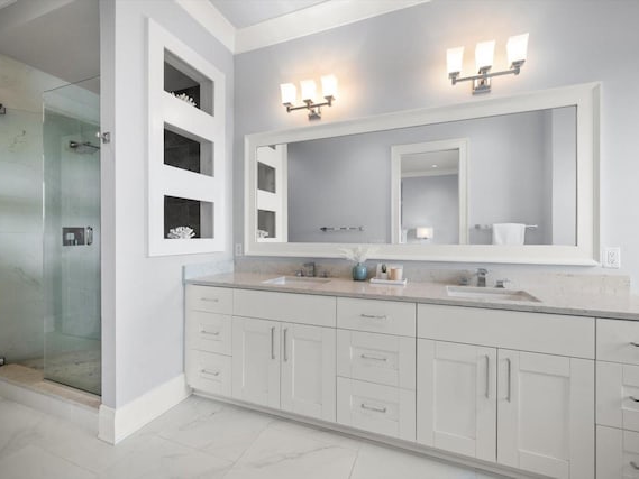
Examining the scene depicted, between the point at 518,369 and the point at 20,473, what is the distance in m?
2.30

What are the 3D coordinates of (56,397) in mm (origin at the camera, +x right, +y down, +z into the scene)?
(-1600, 967, 1901)

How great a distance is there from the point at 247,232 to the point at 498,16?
2250 millimetres

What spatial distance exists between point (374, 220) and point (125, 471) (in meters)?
1.91

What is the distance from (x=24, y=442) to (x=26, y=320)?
1.28 m

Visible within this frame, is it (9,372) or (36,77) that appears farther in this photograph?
(36,77)

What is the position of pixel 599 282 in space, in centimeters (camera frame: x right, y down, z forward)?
(154, 23, 159)

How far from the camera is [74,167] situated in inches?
86.9

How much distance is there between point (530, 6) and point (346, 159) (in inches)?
55.0

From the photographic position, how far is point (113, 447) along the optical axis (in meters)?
1.62

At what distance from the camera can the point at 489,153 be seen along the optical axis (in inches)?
70.8

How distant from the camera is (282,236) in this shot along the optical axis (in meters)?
2.40

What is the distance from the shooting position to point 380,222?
82.9 inches

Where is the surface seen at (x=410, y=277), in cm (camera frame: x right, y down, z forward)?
(62, 26, 201)

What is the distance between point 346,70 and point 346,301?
169 centimetres

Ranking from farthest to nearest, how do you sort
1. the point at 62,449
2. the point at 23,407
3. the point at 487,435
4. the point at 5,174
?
the point at 5,174 > the point at 23,407 > the point at 62,449 > the point at 487,435

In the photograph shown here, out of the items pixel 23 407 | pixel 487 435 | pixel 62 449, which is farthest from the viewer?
pixel 23 407

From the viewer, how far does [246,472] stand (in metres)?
1.42

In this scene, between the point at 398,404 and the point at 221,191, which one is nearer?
the point at 398,404

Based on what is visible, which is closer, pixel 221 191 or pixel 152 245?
pixel 152 245

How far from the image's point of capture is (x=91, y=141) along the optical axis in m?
2.09

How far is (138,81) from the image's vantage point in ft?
5.86

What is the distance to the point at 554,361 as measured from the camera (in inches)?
47.7
